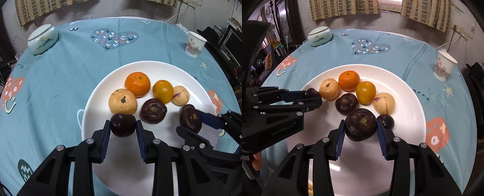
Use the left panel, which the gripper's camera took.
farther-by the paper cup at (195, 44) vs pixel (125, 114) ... 107 mm.
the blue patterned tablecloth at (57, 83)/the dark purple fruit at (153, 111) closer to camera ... The dark purple fruit.
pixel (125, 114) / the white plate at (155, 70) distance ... 125 mm.
